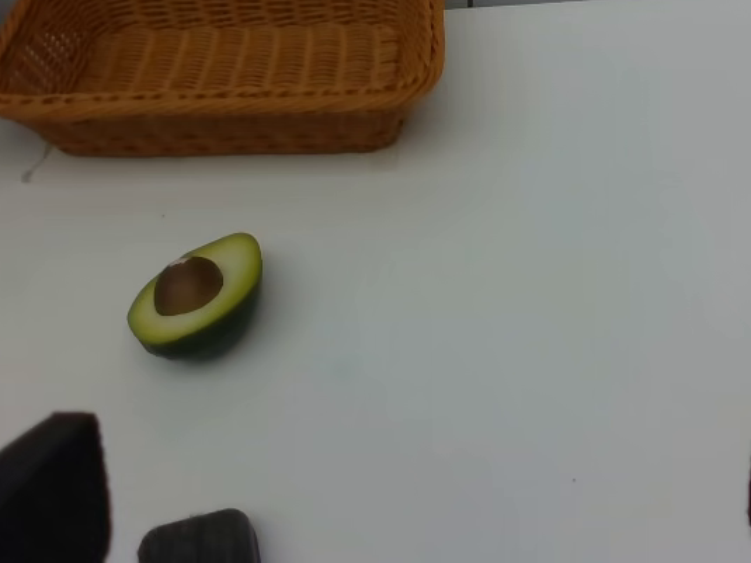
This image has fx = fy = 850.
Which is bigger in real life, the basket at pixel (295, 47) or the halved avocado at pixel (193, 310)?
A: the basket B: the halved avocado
A
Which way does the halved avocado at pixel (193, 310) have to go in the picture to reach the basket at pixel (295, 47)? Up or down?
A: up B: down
A
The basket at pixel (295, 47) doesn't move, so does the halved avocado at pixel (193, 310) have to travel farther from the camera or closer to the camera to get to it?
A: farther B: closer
A
